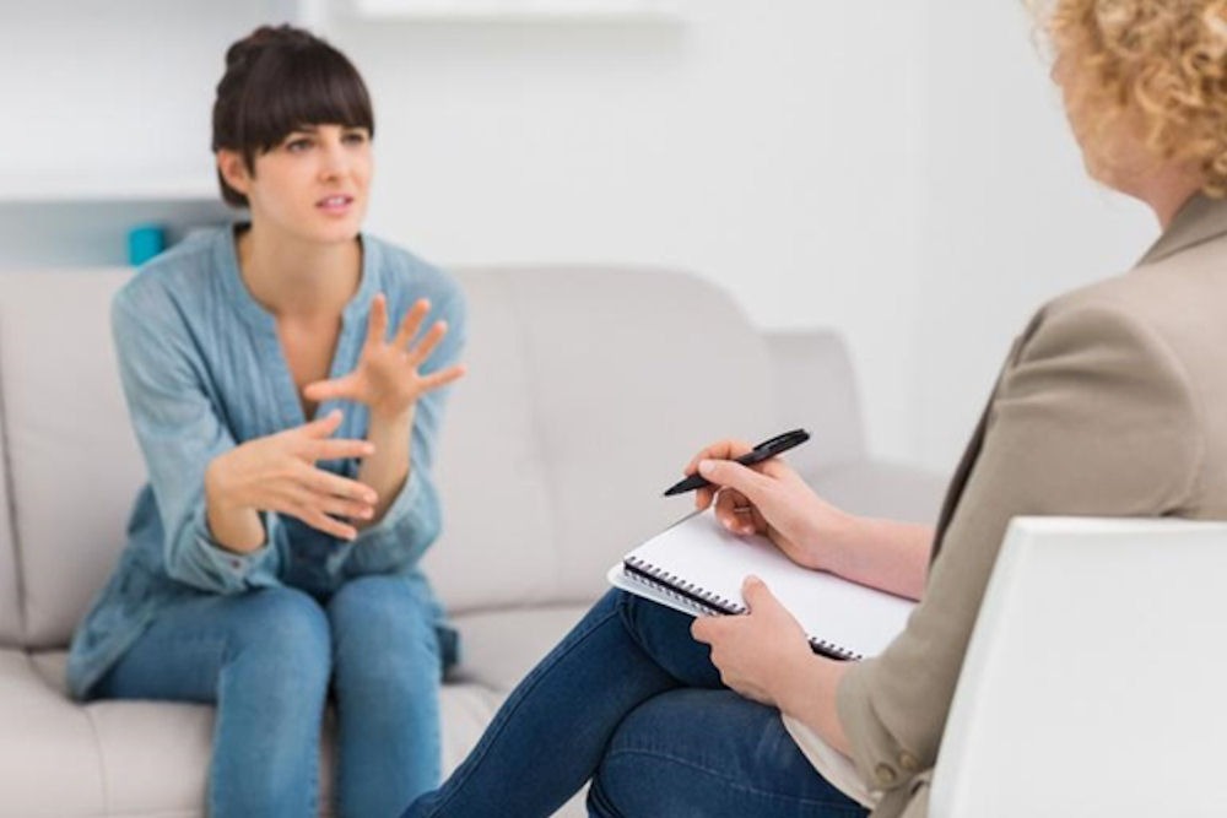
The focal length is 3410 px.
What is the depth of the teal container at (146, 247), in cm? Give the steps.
Opposite edges: (141, 224), (141, 265)
True size ≈ 6.2 cm
Size in the image = 265 − 224 = 41 px
Depth = focal length × true size ÷ size in the image = 3410 × 6.2 ÷ 41 = 515.7 cm
